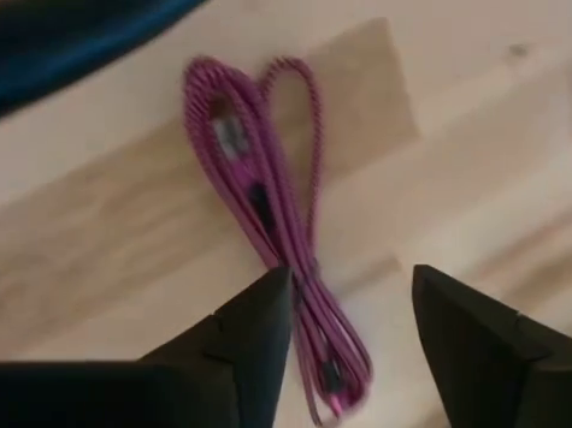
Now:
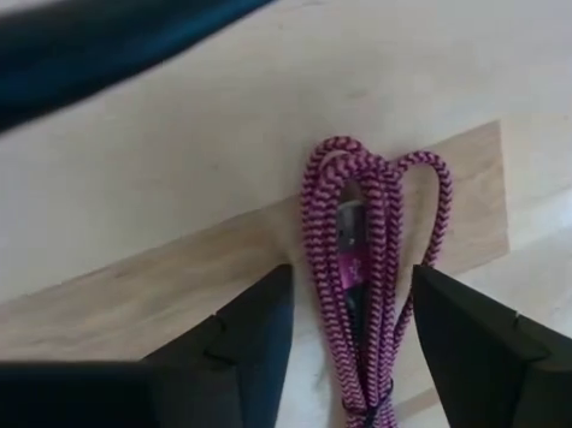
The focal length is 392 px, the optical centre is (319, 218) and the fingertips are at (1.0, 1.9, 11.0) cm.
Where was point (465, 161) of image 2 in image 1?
[358, 54]
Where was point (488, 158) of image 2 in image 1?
[380, 50]
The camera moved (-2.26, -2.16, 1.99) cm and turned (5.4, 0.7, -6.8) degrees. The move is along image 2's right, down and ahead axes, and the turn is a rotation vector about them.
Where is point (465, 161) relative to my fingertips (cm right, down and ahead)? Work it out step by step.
Match in image 1: (358, 54)
Lens distortion: small
Corrected for the turn = (358, 54) rotated by (-5.4, -0.7, 6.8) degrees = (368, 101)
Shift in x = 368 − 465 = -97 px
Pixels from centre = 368 − 319 = 49 px
Depth = (focal length × move right − pixels from centre × move ahead) / shift = (392 × (-2.26) − 49 × 1.99) / (-97) = (-885.92 − 97.51) / (-97) = -983.43 / (-97) = 10.1 cm
Right of the camera = (x − centre x) × depth / focal length = (465 − 319) × 10.1 / 392 = 3.8 cm
Down from the camera = (y − centre y) × depth / focal length = (161 − 218) × 10.1 / 392 = -1.5 cm
Offset = (right, down, depth) − fingertips = (3.8, -1.5, 10.1) − (1.0, 1.9, 11.0) = (2.8, -3.4, -0.9) cm
Between the fingers? no
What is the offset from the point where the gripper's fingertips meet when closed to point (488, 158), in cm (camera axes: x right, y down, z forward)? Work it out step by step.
Match in image 1: (380, 50)
Lens distortion: small
Corrected for the turn = (380, 50) rotated by (-5.4, -0.7, 6.8) degrees = (390, 100)
Shift in x = 390 − 488 = -98 px
Pixels from centre = 390 − 319 = 71 px
Depth = (focal length × move right − pixels from centre × move ahead) / shift = (392 × (-2.26) − 71 × 1.99) / (-98) = (-885.92 − 141.29) / (-98) = -1027.21 / (-98) = 10.5 cm
Right of the camera = (x − centre x) × depth / focal length = (488 − 319) × 10.5 / 392 = 4.5 cm
Down from the camera = (y − centre y) × depth / focal length = (158 − 218) × 10.5 / 392 = -1.6 cm
Offset = (right, down, depth) − fingertips = (4.5, -1.6, 10.5) − (1.0, 1.9, 11.0) = (3.5, -3.5, -0.5) cm
Between the fingers? no
